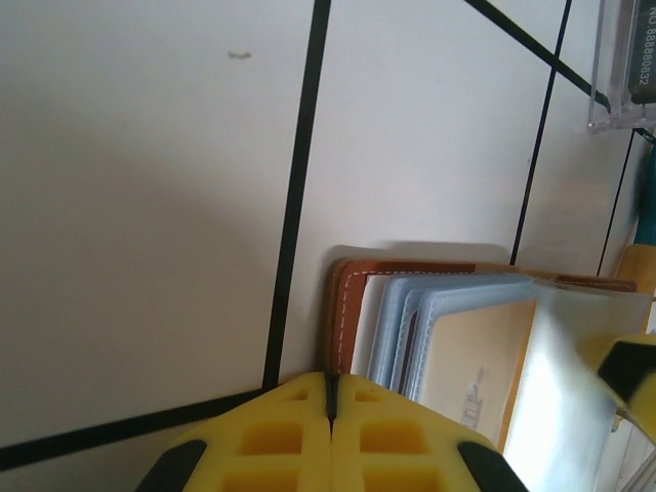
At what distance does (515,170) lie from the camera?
13.5 centimetres

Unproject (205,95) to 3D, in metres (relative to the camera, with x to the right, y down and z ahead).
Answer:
(-0.020, -0.025, 0.067)

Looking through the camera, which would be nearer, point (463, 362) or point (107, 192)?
point (107, 192)

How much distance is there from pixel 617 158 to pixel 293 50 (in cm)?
19.1

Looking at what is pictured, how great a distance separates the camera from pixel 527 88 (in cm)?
13.0

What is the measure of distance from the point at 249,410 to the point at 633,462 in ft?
1.644

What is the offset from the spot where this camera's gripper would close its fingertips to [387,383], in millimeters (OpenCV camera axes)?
(13, -2, 4)

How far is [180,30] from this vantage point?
2.45 inches

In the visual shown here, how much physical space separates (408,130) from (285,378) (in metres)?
0.065

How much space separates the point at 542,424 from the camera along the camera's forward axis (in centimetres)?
15.0

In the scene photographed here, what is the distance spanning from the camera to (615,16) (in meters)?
0.158

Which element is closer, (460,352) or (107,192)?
(107,192)

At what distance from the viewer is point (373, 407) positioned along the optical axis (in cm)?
7.5

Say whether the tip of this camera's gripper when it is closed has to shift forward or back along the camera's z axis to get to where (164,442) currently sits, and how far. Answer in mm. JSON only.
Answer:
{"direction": "back", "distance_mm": 19}

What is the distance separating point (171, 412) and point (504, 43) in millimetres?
128

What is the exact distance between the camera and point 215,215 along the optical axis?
0.237ft

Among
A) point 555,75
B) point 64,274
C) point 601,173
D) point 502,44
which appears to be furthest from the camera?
point 601,173

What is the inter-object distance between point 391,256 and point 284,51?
5.5 cm

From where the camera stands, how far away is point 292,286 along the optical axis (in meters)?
0.086

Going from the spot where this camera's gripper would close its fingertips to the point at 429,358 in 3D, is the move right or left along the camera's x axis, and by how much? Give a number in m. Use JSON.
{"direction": "right", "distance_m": 0.024}

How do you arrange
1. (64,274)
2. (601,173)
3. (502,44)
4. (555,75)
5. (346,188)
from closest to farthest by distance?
(64,274)
(346,188)
(502,44)
(555,75)
(601,173)

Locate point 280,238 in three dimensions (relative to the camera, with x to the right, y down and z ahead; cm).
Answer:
(-0.9, -0.2, 8.2)

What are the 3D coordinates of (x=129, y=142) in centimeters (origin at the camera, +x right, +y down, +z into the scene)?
(-3.0, -1.6, 6.1)

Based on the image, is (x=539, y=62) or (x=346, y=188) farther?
(x=539, y=62)

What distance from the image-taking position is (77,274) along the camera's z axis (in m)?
0.060

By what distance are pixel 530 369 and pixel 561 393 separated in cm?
2.9

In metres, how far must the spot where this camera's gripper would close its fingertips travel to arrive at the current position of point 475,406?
0.050
